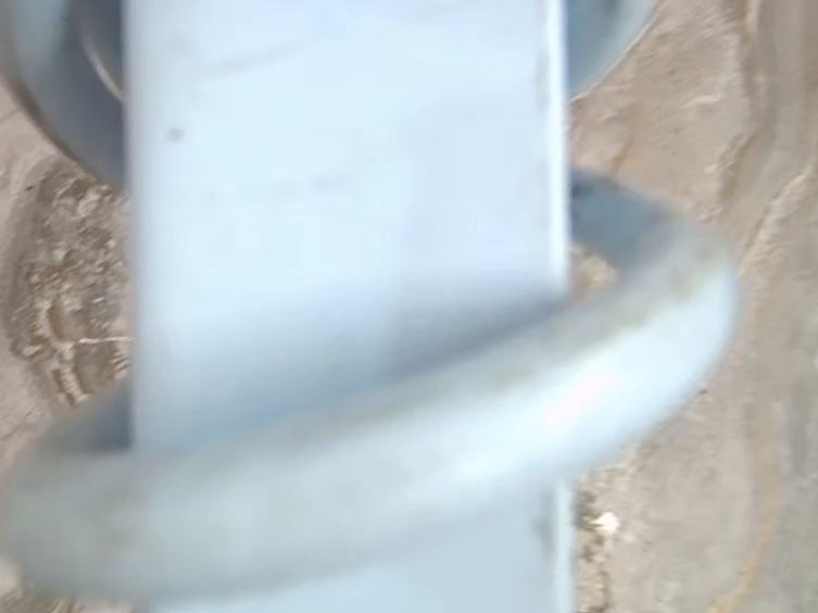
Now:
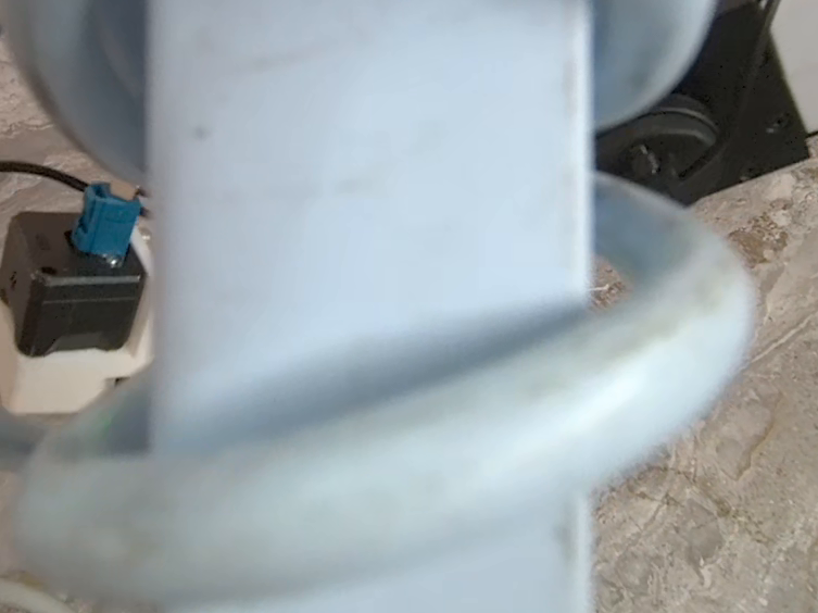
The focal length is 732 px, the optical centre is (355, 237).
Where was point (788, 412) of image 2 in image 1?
[645, 123]
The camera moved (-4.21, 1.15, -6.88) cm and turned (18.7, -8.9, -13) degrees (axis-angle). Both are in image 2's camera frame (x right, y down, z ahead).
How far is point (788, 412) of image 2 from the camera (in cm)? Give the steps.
Same point in image 1: (645, 123)
Lens distortion: small, but non-square pixels can throw off triangulation
Depth ≈ 39.6 cm
